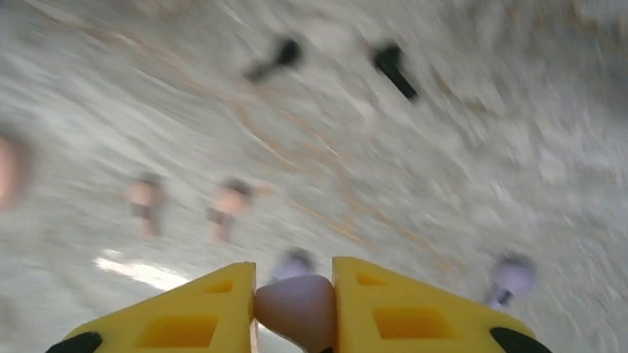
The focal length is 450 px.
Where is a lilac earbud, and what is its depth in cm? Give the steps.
Position in the image: (513, 281)
Endpoints: (505, 306), (521, 261)
Size in pixels = sqrt((521 - 505)^2 + (306 - 261)^2) = 48 px
Physical size: about 2.3 cm
Distance = focal length * physical size / size in pixels = 450 * 2.3 / 48 = 21.6 cm
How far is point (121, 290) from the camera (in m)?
0.255
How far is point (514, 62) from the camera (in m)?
0.217
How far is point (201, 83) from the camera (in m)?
0.249
